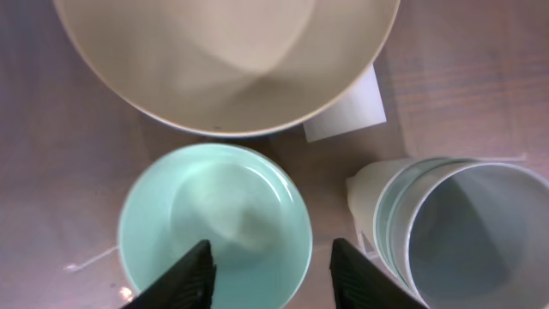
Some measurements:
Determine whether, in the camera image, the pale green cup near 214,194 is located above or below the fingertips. above
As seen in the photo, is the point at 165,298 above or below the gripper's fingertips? below
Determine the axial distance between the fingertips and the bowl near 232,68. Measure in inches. about 5.8 in
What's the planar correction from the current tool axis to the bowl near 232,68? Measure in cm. left by 3.3 cm, then up by 3.8 cm
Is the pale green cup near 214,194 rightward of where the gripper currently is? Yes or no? no
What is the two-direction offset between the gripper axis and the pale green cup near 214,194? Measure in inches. left by 2.1 in, then down by 2.5 in
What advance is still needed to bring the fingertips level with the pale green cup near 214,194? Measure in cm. about 13.1 cm
